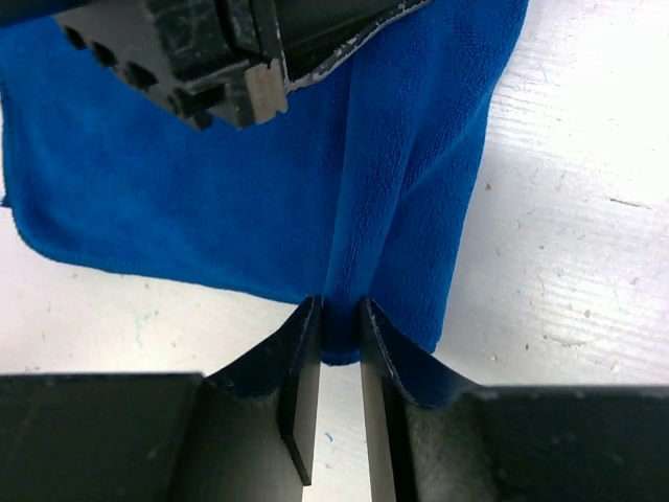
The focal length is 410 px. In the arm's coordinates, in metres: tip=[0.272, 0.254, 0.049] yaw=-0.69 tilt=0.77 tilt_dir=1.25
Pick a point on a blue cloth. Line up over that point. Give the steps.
Blue cloth: at (163, 214)
Where the gripper would land: (339, 307)
Offset right in the picture ≈ -0.092 m
Offset up in the picture ≈ 0.030 m
Picture right, in the arm's axes = (cos(yaw), sin(yaw)) = (cos(-0.69), sin(-0.69)) = (0.771, -0.637)
Picture up, in the arm's axes = (-sin(yaw), cos(yaw)) = (0.637, 0.771)
Move = offset right * picture right + offset up * picture up = -0.092 * (0.771, -0.637) + 0.030 * (0.637, 0.771) = (-0.052, 0.082) m
Goal = tip + move = (0.272, 0.254) + (-0.052, 0.082) = (0.220, 0.336) m
Distance to move = sqrt((-0.052)^2 + 0.082^2) = 0.097 m
Lined up before the move (within 0.02 m)? 0.097 >= 0.02, so no
